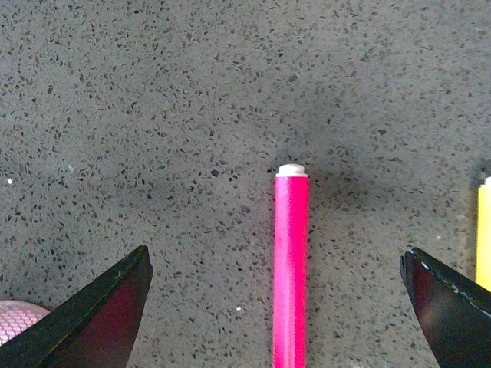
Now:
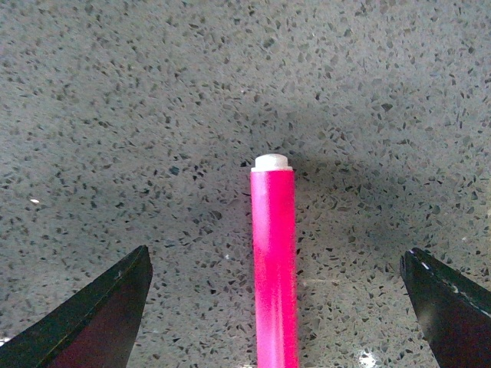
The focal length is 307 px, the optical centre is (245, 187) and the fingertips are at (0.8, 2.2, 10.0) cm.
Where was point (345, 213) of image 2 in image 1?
[346, 213]
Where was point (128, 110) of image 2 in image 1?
[181, 124]
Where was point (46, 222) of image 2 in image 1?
[111, 209]
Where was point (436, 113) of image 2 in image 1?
[420, 139]
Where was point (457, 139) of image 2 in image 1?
[435, 159]
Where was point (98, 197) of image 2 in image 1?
[153, 191]
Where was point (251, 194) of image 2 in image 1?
[274, 194]
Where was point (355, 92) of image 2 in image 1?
[358, 119]
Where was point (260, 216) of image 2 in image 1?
[281, 212]
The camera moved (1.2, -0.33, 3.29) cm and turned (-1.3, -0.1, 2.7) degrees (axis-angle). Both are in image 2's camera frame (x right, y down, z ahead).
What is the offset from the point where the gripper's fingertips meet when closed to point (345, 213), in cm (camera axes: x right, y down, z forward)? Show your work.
Match in image 1: (346, 213)
Lens distortion: small
Corrected for the turn = (346, 213) rotated by (1.3, 0.1, -2.7) degrees = (347, 201)
Disparity in y = 201 - 213 = -12 px
Pixels from centre = 201 - 187 = 14 px
Depth = (focal length * move down - pixels from centre * move ahead) / disparity = (307 * (-0.33) - 14 * 3.29) / (-12) = (-101.31 - 46.06) / (-12) = -147.37 / (-12) = 12.3 cm
Right of the camera = (x - centre x) * depth / focal length = (345 - 245) * 12.3 / 307 = 4.0 cm
Down from the camera = (y - centre y) * depth / focal length = (213 - 187) * 12.3 / 307 = 1.0 cm
Offset = (right, down, depth) - fingertips = (4.0, 1.0, 12.3) - (0.8, 2.2, 10.0) = (3.2, -1.2, 2.3) cm
Is that point where the fingertips would close? no
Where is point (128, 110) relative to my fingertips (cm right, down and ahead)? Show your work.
Match in image 1: (181, 124)
Lens distortion: small
Corrected for the turn = (181, 124) rotated by (1.3, 0.1, -2.7) degrees = (178, 120)
Disparity in x = 178 - 128 = 50 px
Pixels from centre = 178 - 245 = -67 px
Depth = (focal length * move right - pixels from centre * move ahead) / disparity = (307 * 1.2 - (-67) * 3.29) / 50 = (368.4 - (-220.43)) / 50 = 588.83 / 50 = 11.8 cm
Right of the camera = (x - centre x) * depth / focal length = (128 - 245) * 11.8 / 307 = -4.5 cm
Down from the camera = (y - centre y) * depth / focal length = (110 - 187) * 11.8 / 307 = -3.0 cm
Offset = (right, down, depth) - fingertips = (-4.5, -3.0, 11.8) - (0.8, 2.2, 10.0) = (-5.3, -5.2, 1.8) cm
Is that point where the fingertips would close? no
